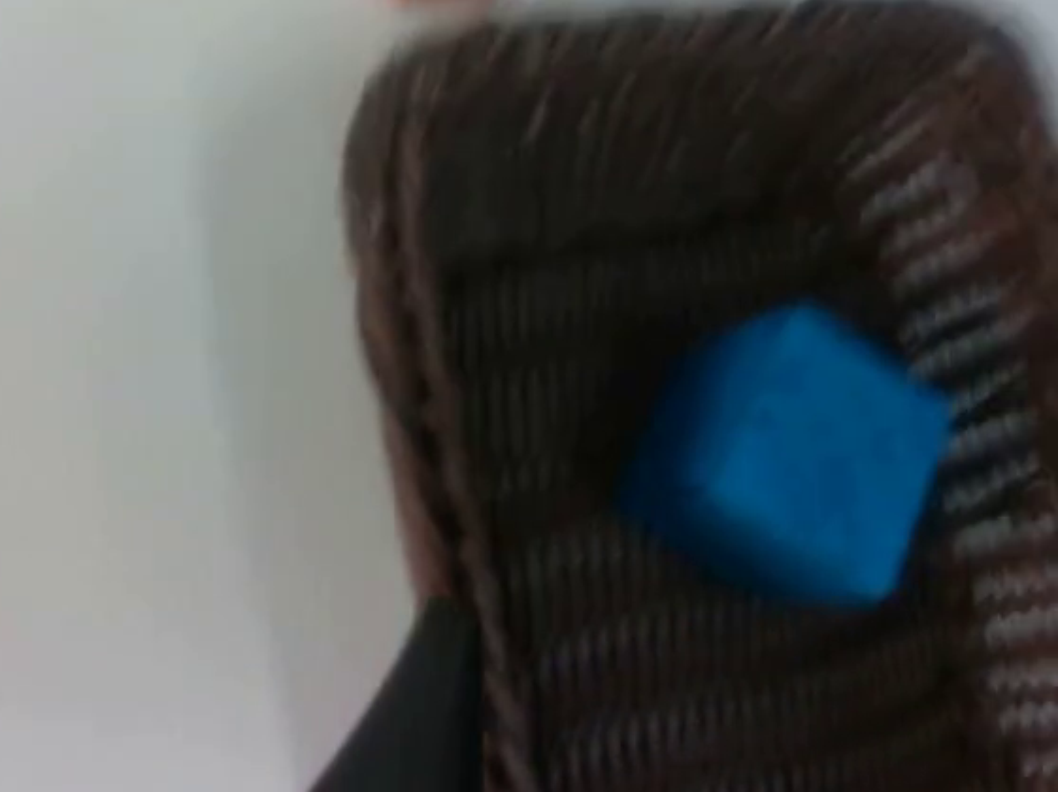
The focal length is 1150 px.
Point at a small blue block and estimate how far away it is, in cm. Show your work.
Position in the image: (791, 447)
Opposite edges: (663, 394), (921, 511)
Apparent size = √((921 - 663)² + (511 - 394)²) = 283 px
True size ≈ 6.9 cm
Depth = focal length × true size / apparent size = 1150 × 6.9 / 283 = 28.0 cm
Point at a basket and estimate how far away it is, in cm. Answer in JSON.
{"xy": [578, 197], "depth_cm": 30.9}
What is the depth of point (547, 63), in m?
0.259
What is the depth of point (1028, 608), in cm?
31.0
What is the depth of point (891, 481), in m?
0.271
